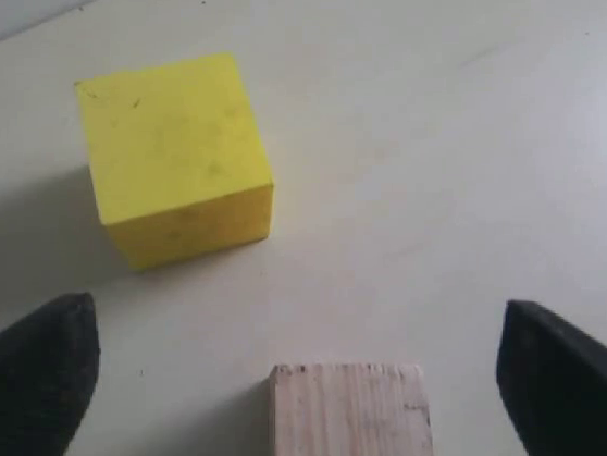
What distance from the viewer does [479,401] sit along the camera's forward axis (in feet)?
0.754

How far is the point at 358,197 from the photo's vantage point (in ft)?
0.840

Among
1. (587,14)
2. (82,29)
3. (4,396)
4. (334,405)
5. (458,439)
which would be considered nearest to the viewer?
(4,396)

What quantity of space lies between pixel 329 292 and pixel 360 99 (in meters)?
0.104

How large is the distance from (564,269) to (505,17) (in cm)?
15.0

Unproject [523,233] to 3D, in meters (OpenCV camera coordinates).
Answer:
(0.105, 0.002, 0.259)

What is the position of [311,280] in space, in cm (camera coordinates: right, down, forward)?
(0.4, 2.3, 24.0)

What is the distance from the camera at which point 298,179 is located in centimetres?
25.6

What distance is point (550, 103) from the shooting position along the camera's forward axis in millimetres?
288

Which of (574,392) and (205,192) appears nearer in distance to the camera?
(574,392)

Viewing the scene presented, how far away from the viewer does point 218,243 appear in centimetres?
22.8

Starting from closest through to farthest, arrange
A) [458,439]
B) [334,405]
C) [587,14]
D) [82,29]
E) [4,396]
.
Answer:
[4,396] < [334,405] < [458,439] < [82,29] < [587,14]

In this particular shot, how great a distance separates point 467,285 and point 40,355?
0.193 m

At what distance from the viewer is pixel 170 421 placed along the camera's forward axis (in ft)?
0.702

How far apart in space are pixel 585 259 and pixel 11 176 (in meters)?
0.268

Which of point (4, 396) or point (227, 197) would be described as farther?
point (227, 197)

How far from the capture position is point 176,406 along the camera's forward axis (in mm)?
216

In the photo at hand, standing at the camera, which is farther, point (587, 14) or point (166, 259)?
point (587, 14)

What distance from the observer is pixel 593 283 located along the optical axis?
0.254 m

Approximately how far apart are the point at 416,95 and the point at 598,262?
4.72 inches

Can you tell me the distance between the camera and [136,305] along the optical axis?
0.746 ft

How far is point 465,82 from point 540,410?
21.8 centimetres

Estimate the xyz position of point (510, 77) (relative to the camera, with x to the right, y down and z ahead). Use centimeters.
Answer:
(11.3, -8.2, 29.1)
